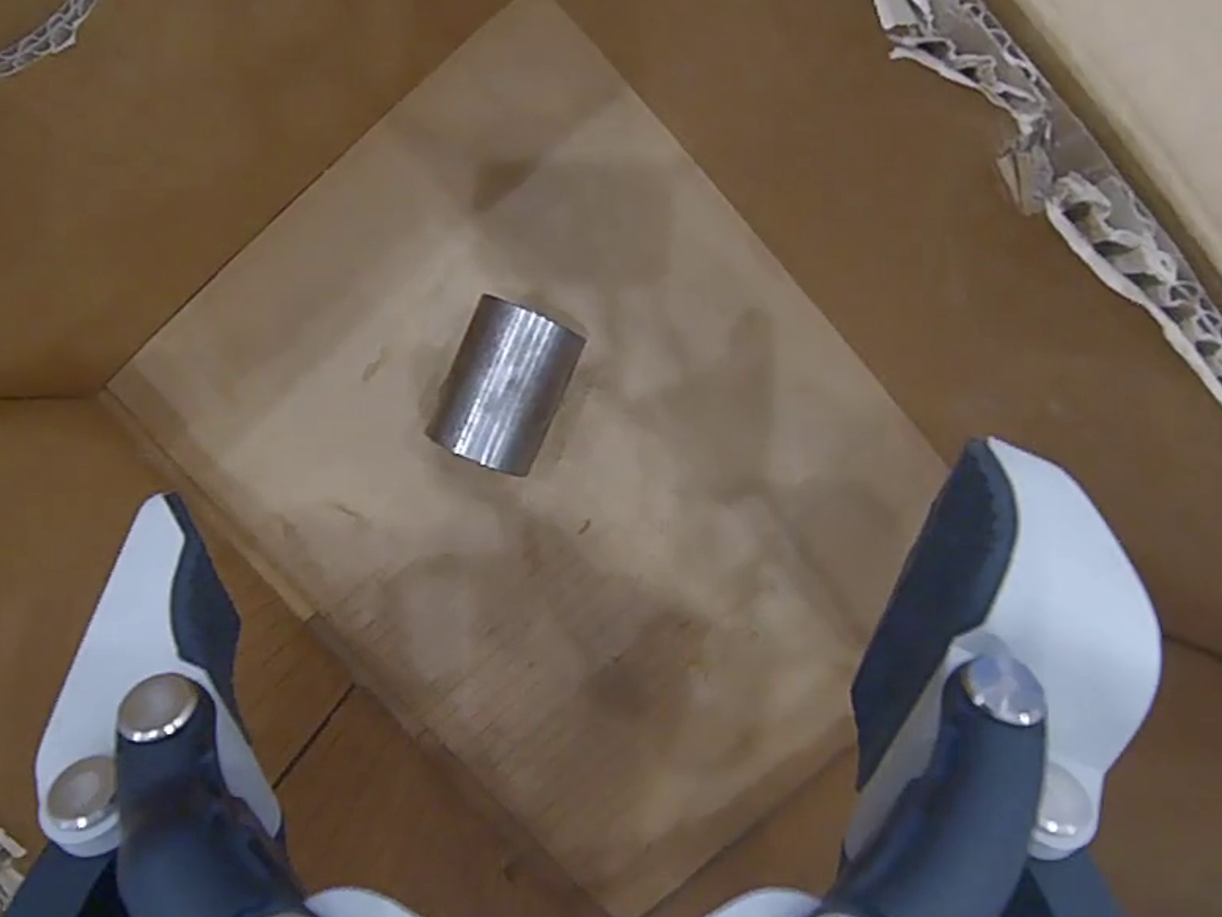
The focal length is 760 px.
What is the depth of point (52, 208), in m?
0.180
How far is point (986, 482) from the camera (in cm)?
9.2
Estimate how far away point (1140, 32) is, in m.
0.116
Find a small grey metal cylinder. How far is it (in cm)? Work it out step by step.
Position in the image: (506, 380)
Opposite edges: (472, 463), (537, 311)
Apparent size = sqrt((537 - 472)^2 + (463 - 311)^2) = 165 px
Actual size ≈ 5.3 cm
Depth = focal length * actual size / apparent size = 760 * 5.3 / 165 = 24.4 cm
